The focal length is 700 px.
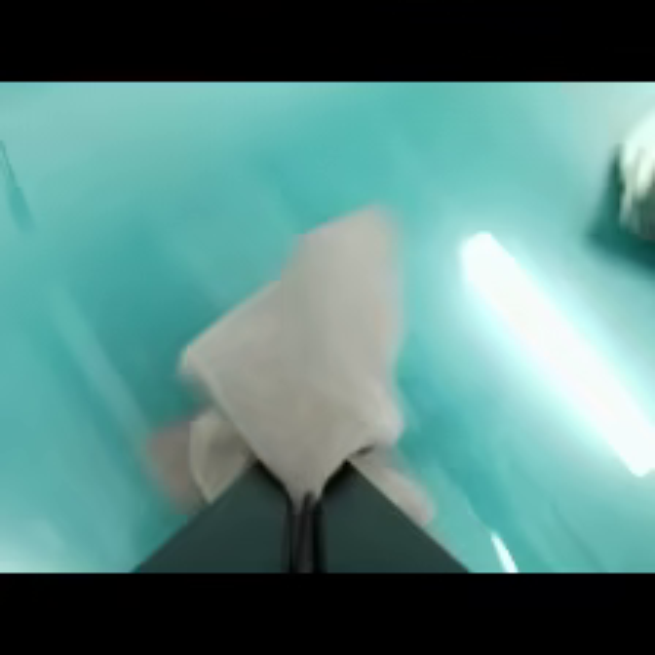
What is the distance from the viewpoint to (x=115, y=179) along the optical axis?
1.721 ft

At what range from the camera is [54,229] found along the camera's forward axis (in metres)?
0.505

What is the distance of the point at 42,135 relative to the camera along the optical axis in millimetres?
524

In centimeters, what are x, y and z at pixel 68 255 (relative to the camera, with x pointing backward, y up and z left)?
(-50.1, 5.9, 16.9)

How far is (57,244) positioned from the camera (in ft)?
1.647

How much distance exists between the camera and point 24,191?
509mm

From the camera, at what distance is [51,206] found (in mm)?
509

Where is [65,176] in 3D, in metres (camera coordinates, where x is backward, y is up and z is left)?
(-0.518, 0.120, 0.177)

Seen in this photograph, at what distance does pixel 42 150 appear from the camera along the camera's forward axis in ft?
1.707

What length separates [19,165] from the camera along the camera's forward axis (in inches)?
20.25

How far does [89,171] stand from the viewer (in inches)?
20.59
